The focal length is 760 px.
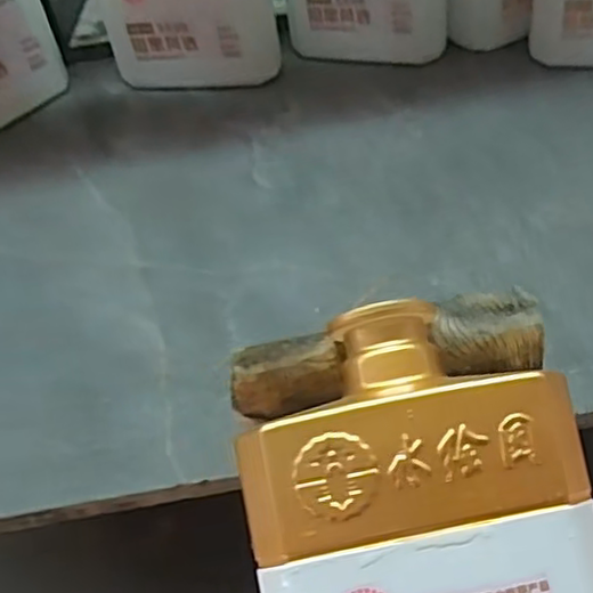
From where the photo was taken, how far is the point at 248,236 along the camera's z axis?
1.489 ft

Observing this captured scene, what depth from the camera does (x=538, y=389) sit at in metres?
0.238

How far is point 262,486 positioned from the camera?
0.783ft

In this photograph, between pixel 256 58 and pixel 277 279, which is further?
pixel 256 58

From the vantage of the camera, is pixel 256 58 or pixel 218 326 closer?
pixel 218 326

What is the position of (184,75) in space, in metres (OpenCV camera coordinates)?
(-0.073, -0.147, 0.572)

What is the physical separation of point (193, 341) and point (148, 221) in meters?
0.102

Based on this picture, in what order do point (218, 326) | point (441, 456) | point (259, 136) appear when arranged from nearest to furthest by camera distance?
1. point (441, 456)
2. point (218, 326)
3. point (259, 136)

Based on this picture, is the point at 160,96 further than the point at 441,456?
Yes

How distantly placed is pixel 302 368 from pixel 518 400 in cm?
7.9

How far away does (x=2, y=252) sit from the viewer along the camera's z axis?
0.463m

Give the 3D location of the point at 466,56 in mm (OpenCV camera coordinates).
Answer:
(127, -172, 579)

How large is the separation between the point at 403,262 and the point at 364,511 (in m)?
0.211

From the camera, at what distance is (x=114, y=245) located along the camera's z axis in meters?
0.456

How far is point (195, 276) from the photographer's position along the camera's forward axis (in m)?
0.432

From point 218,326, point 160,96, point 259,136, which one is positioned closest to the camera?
point 218,326

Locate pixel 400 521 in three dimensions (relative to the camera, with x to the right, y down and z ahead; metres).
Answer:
(0.032, 0.071, 0.228)

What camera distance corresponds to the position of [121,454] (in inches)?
13.79

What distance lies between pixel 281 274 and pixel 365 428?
0.200 metres

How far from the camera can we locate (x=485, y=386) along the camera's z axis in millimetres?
237

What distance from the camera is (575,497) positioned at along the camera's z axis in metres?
0.228

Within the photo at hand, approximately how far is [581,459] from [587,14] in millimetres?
390

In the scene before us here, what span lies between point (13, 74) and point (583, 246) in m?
0.386
